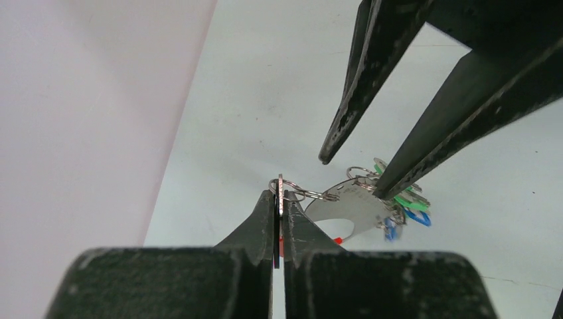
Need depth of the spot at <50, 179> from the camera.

About 532 millimetres.

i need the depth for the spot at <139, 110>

About 618 millimetres.

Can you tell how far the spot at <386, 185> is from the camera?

About 116 millimetres.

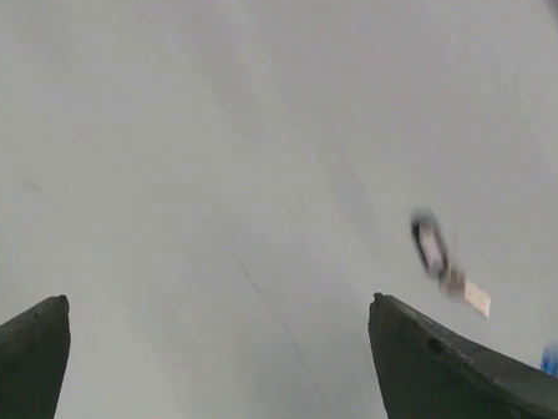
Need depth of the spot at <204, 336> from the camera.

About 356 millimetres.

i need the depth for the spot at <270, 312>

About 382 millimetres.

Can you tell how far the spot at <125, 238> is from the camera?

About 351 millimetres.

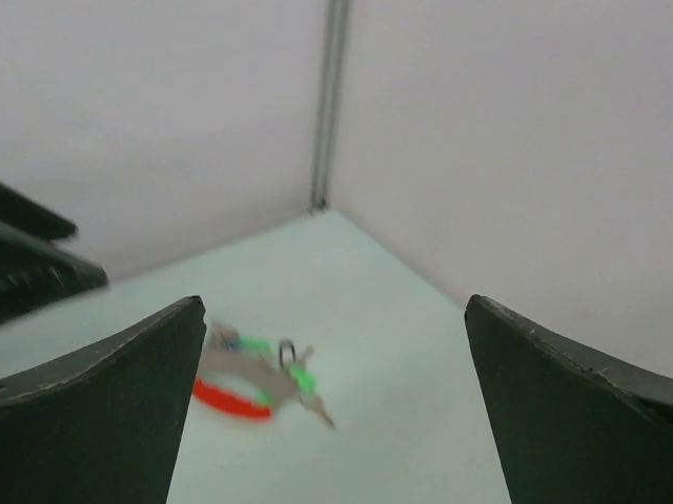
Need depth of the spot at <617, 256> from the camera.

About 538 millimetres.

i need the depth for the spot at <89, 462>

About 80 millimetres.

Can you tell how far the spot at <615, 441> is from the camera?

About 71 millimetres.

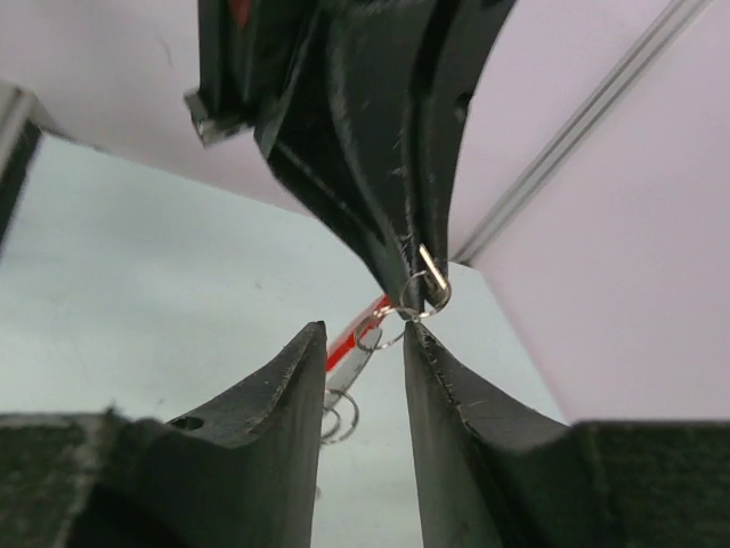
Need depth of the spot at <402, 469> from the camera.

About 481 millimetres.

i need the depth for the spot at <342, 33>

About 98 millimetres.

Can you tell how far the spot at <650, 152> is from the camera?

About 701 millimetres.

